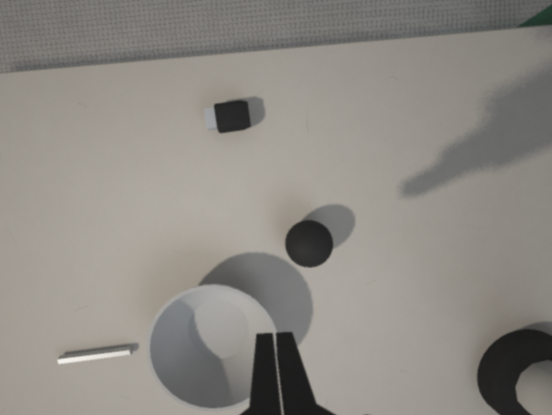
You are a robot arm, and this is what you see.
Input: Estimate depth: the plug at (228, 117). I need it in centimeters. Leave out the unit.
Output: 23
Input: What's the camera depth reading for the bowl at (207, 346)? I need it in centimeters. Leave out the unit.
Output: 25
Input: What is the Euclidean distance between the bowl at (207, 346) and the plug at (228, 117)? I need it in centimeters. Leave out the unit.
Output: 20
